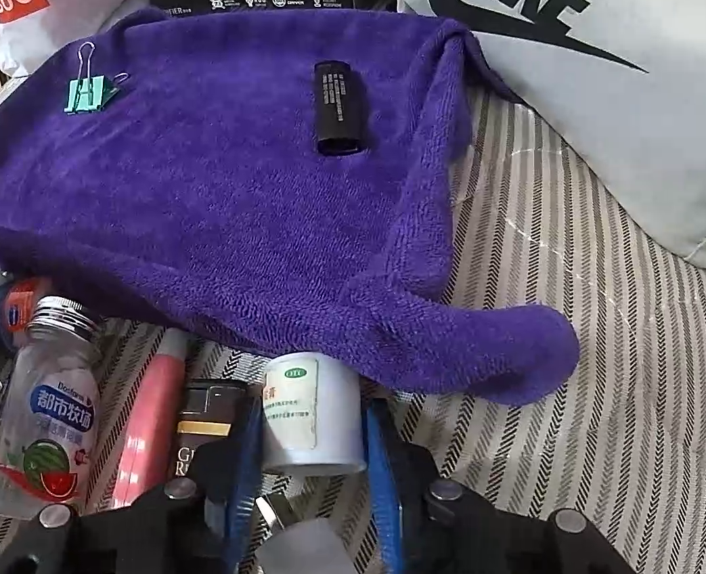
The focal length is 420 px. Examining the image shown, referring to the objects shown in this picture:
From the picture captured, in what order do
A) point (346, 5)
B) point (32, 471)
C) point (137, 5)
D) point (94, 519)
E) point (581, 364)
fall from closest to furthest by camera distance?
point (94, 519) < point (32, 471) < point (581, 364) < point (346, 5) < point (137, 5)

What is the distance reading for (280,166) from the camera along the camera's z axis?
0.185 meters

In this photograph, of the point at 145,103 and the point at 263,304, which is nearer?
the point at 263,304

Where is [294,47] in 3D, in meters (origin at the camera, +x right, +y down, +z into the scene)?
(-0.034, -0.154, 0.234)

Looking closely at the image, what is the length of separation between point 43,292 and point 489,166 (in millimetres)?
211

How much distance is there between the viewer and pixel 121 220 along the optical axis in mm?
175

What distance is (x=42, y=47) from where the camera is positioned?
28.8 centimetres

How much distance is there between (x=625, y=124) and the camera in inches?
5.68

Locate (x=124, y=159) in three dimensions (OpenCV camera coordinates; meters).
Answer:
(-0.126, -0.073, 0.200)

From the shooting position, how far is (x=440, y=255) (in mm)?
118

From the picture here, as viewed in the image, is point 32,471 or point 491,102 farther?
point 491,102

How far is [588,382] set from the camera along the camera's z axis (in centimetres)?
12.9

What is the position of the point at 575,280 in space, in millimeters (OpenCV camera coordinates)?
(91, -3, 153)

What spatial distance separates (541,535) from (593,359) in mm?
87

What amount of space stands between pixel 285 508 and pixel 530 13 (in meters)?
0.232

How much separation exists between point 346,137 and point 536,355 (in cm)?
12.6

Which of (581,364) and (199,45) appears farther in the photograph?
(199,45)

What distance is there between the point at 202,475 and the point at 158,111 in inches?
9.02

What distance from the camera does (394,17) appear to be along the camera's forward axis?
0.692ft

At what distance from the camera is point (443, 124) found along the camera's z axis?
14.7 cm

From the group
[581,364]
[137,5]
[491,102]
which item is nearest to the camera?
[581,364]

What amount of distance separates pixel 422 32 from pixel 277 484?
234 millimetres

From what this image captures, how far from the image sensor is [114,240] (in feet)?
0.551
